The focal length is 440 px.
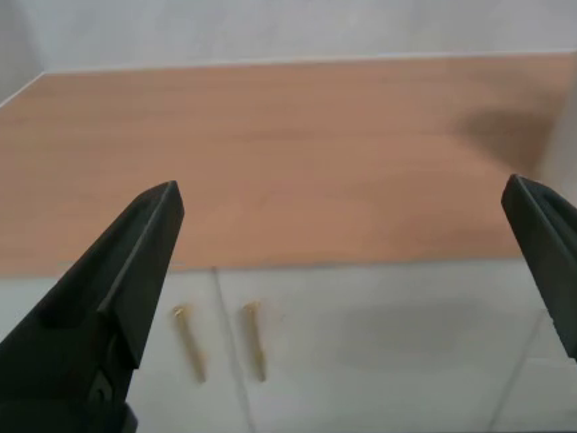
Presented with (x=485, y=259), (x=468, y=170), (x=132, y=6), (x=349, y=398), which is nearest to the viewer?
(x=485, y=259)

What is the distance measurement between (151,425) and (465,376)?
52.0 cm

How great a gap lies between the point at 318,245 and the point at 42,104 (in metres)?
0.637

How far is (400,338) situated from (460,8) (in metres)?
0.695

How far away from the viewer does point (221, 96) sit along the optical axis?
2.638 ft

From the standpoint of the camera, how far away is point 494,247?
0.448 meters

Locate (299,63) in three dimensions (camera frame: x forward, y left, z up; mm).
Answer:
(932, -25, 329)

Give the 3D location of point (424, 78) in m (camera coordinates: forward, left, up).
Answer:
(0.842, -0.268, 0.274)

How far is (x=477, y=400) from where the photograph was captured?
0.703m

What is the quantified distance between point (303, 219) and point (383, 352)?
241 millimetres

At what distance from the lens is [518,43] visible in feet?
3.011

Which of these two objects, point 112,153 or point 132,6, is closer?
point 112,153

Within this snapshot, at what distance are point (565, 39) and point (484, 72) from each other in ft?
0.801

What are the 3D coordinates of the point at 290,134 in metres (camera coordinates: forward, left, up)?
(0.667, -0.004, 0.126)

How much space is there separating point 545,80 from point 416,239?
0.580 m

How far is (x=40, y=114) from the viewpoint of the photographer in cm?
77.5

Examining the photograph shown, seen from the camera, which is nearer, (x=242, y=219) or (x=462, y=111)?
(x=242, y=219)

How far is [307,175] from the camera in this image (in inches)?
22.44

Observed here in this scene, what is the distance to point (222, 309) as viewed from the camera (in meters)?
0.531

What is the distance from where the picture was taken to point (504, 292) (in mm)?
517

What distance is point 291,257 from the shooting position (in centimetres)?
45.6

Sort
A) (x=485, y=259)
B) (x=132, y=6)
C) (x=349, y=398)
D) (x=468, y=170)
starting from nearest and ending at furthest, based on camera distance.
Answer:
(x=485, y=259) → (x=468, y=170) → (x=349, y=398) → (x=132, y=6)

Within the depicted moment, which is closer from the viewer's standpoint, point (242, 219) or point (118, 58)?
point (242, 219)
